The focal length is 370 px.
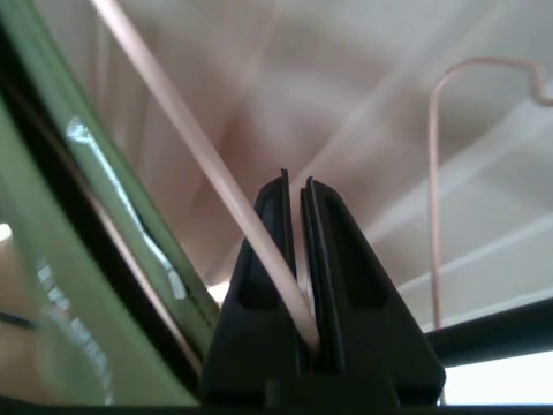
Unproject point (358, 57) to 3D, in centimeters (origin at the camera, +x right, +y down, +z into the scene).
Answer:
(8.9, -16.2, 40.1)

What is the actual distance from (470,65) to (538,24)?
0.208 feet

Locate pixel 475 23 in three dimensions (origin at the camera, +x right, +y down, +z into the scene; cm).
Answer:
(18.5, -17.1, 34.6)

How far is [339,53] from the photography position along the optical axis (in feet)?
1.32

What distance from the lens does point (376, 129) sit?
49.4cm

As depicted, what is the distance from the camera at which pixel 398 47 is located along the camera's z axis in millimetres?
382

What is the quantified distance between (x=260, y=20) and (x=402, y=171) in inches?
11.86

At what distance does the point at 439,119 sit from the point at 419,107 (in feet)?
0.11

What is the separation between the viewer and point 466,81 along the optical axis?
1.332ft

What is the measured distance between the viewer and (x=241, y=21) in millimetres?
394

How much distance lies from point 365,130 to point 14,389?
88.9 cm

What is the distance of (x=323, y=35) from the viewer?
0.39 metres

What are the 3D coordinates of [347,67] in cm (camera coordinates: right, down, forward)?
(7.9, -15.6, 41.5)

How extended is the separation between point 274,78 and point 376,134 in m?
0.15

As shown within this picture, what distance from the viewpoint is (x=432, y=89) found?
1.382 feet

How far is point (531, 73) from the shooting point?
1.264 ft

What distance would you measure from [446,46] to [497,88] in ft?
0.28

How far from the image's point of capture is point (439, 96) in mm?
428
